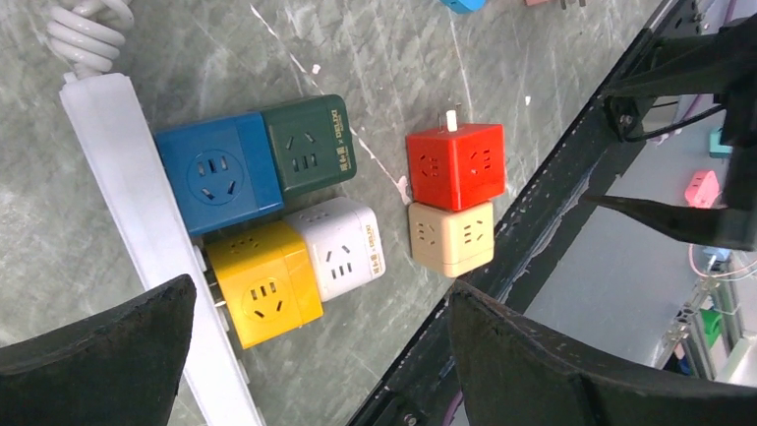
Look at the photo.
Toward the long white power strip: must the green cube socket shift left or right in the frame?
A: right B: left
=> B
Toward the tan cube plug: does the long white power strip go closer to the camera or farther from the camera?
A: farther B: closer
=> A
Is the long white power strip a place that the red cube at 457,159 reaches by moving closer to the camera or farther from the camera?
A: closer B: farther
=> A
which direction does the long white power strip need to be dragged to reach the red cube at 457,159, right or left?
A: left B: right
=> B
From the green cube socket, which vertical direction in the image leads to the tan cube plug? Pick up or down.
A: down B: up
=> A
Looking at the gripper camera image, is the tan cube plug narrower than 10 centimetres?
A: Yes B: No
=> A
